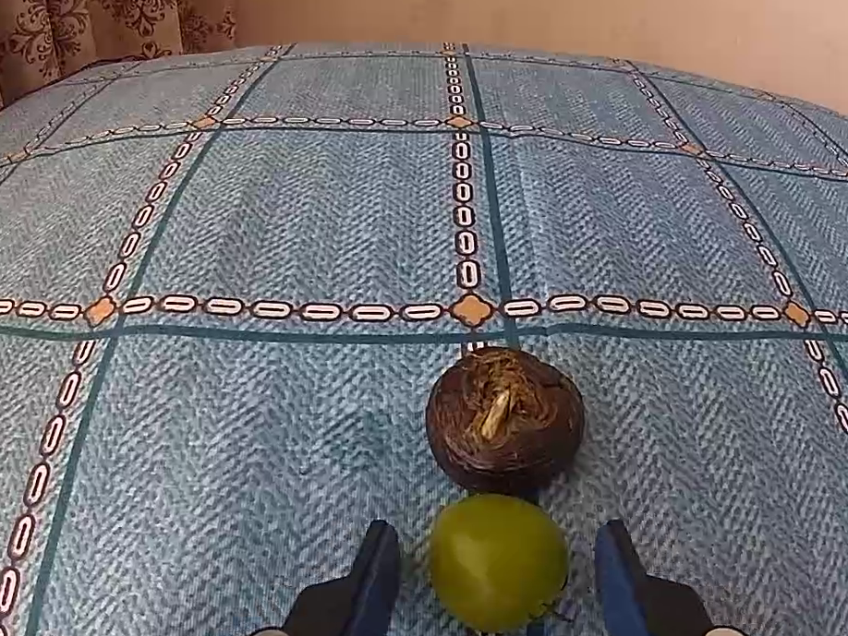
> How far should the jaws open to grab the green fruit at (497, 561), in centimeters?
2.9 cm
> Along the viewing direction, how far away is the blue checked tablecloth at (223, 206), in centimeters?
19.0 cm
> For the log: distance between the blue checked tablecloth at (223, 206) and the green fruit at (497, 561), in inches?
6.6 in
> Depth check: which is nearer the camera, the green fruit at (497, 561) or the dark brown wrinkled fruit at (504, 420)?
the green fruit
